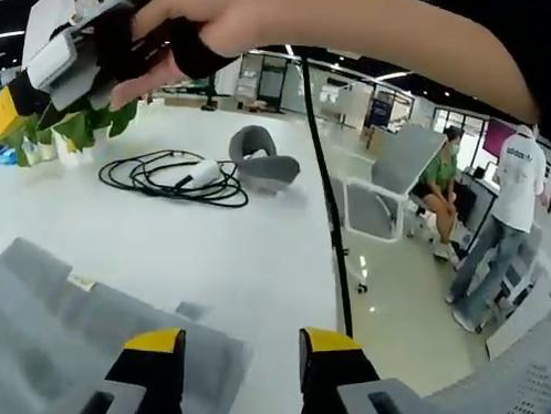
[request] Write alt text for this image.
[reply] A gripper hovers over a white table holding a coiled black cable, a gray curved object and a gray pouch, with two people in the background.
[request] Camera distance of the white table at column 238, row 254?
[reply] 0.278 metres
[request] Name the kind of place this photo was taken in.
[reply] An open-plan office
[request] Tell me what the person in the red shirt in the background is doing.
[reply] No one is in red; the seated person's shirt is green.
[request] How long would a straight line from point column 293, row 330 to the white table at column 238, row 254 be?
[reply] 0.117 metres
